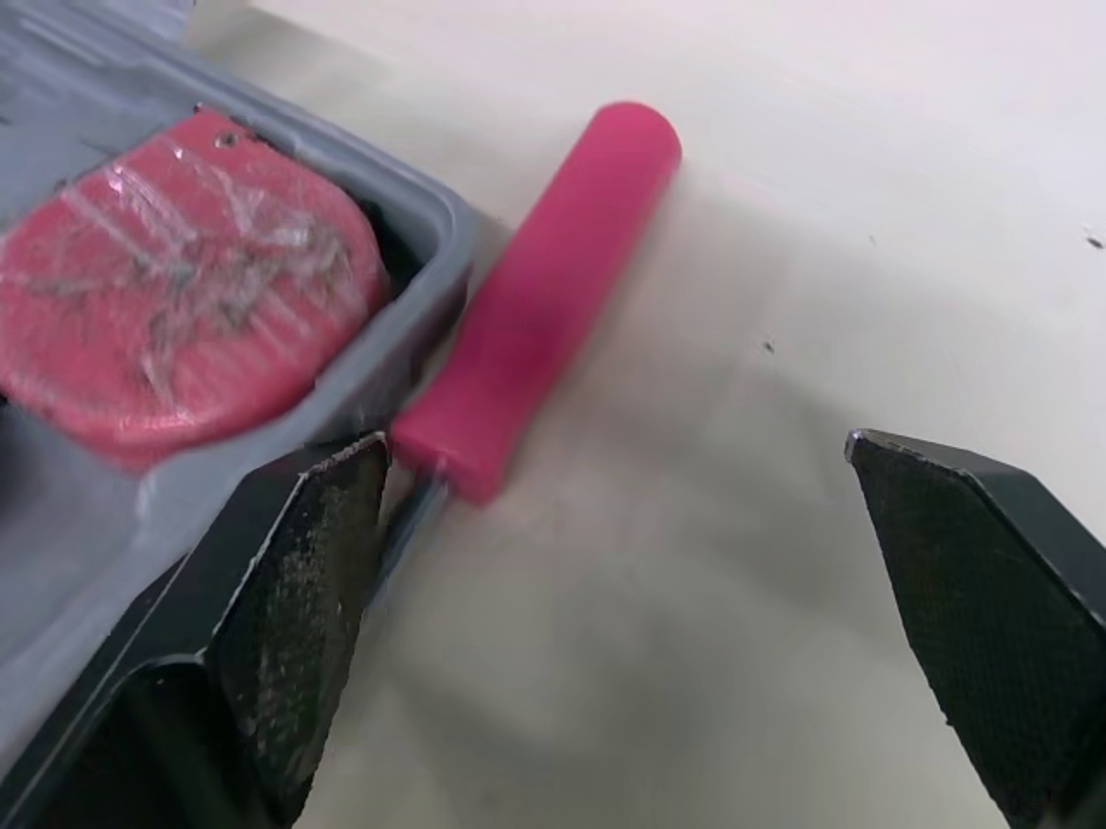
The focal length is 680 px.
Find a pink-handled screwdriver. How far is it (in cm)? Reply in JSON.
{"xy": [538, 294], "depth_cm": 12.1}
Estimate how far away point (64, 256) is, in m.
0.107
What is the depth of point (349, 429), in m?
0.105
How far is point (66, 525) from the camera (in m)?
0.101
